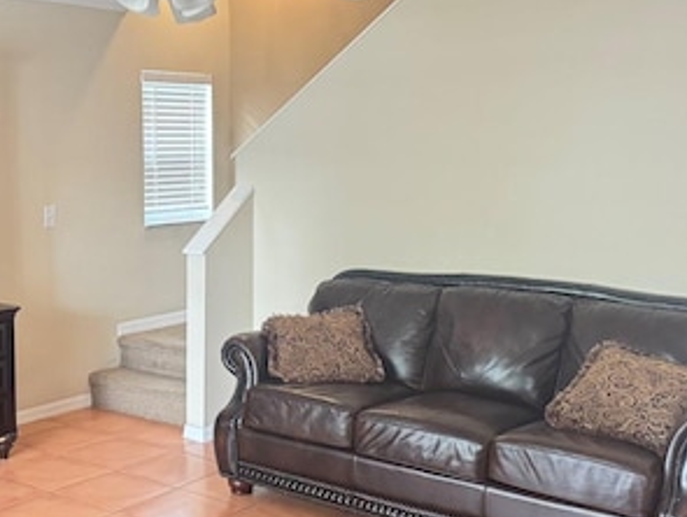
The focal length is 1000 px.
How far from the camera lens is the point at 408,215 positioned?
5.10m

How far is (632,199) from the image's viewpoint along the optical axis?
4.46m

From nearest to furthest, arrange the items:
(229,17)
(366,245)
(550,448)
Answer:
1. (550,448)
2. (366,245)
3. (229,17)

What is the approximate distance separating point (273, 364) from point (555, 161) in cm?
156

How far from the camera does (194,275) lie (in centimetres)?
524

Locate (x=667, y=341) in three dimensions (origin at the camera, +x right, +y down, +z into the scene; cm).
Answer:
(126, 32, 414)

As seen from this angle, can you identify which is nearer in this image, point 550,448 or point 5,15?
point 550,448

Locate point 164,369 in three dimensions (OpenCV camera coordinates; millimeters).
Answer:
(-1075, 661, 5927)

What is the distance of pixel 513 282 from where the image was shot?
476 cm

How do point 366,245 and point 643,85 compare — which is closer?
point 643,85

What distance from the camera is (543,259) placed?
15.5 ft

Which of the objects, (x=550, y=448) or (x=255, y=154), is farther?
(x=255, y=154)

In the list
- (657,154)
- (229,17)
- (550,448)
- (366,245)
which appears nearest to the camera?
(550,448)

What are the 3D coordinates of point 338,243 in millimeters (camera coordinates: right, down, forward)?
(-34, -81, 5338)

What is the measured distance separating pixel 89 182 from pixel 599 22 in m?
3.00

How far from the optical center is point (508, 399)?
14.4ft

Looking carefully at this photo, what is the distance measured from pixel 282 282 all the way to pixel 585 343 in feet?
5.97

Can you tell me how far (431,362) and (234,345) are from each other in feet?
2.95

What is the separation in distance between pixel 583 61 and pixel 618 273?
3.07 feet

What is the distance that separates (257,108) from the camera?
268 inches

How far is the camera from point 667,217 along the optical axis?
4.39 m

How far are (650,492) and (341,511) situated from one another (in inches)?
52.6

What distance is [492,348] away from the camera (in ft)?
14.7
